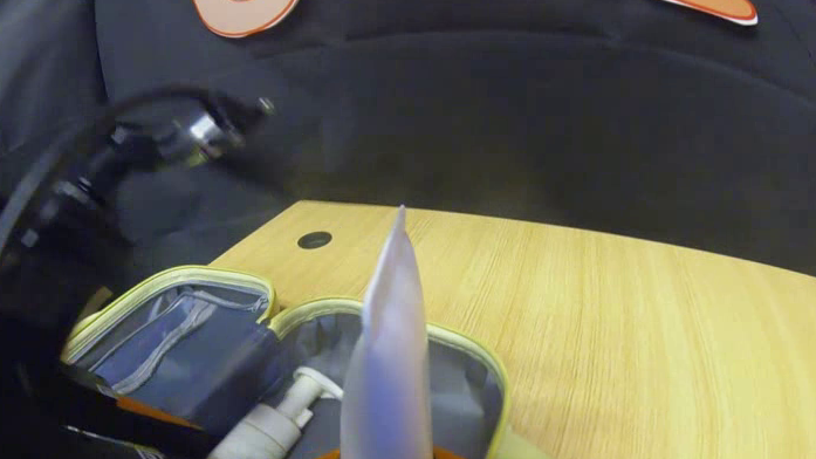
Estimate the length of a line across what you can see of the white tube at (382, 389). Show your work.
Physical size ≈ 2.3 cm
Endpoints: (344, 389), (427, 389)
Apparent size = 427 − 344 = 83 px
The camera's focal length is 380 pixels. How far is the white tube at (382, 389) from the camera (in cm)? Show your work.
Distance = focal length × physical size ÷ apparent size = 380 × 2.3 ÷ 83 = 10.5 cm
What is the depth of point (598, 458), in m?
0.233
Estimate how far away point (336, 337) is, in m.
0.339
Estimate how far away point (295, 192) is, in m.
0.663
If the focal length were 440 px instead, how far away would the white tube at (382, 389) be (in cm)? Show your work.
Distance = focal length × physical size ÷ apparent size = 440 × 2.3 ÷ 83 = 12.2 cm
